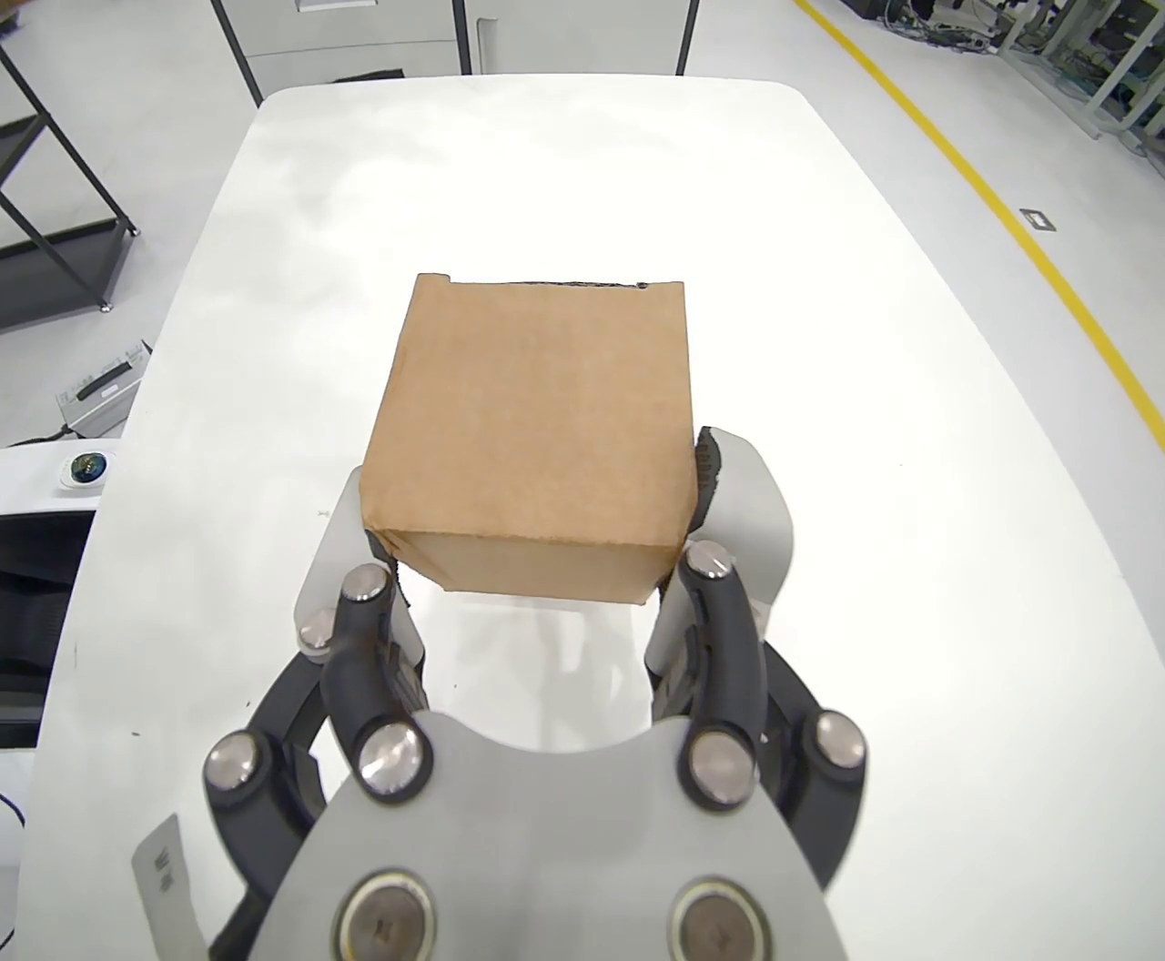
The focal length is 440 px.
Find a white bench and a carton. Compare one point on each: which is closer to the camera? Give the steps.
White bench: at (864, 364), depth ≈ 29.1 cm
Carton: at (532, 428), depth ≈ 10.7 cm
Compare the depths: 10.7 < 29.1
Answer: carton
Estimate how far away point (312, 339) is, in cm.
28.9
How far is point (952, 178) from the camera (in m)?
1.526
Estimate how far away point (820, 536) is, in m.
0.235
